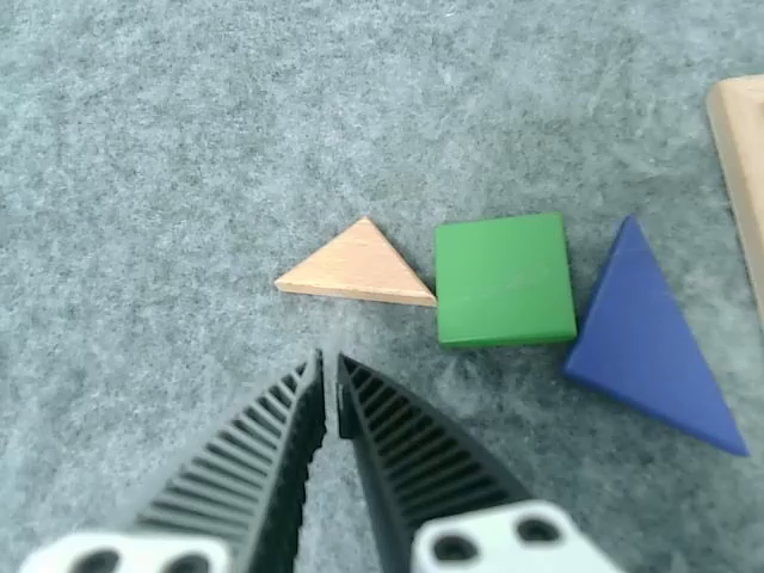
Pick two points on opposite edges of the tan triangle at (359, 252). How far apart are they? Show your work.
Real size ≈ 2.7 cm
Edges: (355, 298), (363, 217)
Size in pixels = sqrt((363 - 355)^2 + (298 - 217)^2) = 81 px
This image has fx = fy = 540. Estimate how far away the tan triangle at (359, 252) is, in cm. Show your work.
Distance = focal length * real size / size in pixels = 540 * 2.7 / 81 = 18.0 cm
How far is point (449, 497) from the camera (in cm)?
8.5
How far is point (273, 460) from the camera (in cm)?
9.3
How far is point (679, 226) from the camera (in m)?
0.17
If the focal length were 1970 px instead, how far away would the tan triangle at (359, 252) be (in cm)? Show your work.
Distance = focal length * real size / size in pixels = 1970 * 2.7 / 81 = 65.7 cm
